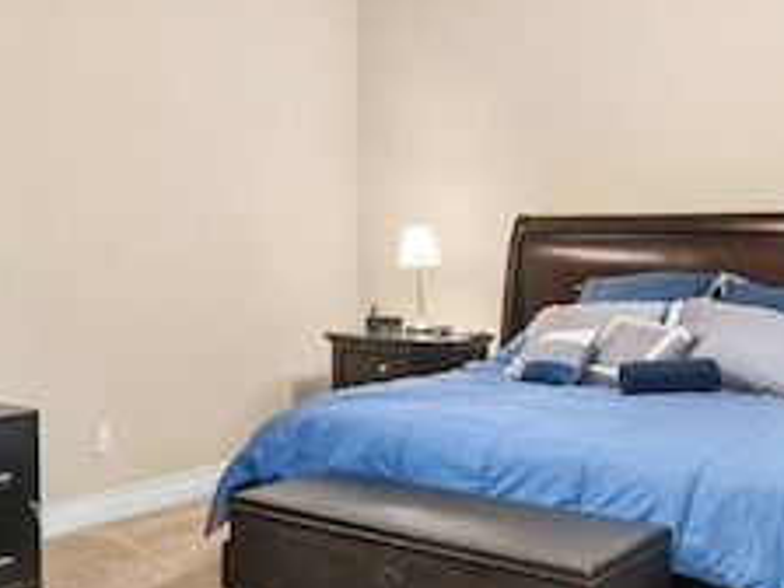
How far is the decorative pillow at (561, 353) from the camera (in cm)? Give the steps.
Edge pixels: (515, 360), (591, 360)
Actual size ≈ 29.0 cm
Size in pixels = 591 − 515 = 76 px
Focal length ≈ 1100 px
Depth = focal length × actual size / size in pixels = 1100 × 29.0 / 76 = 419.7 cm
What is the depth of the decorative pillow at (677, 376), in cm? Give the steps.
Edge pixels: (617, 378), (722, 374)
Actual size ≈ 36.5 cm
Size in pixels = √((722 − 617)² + (378 − 374)²) = 105 px
Depth = focal length × actual size / size in pixels = 1100 × 36.5 / 105 = 382.4 cm
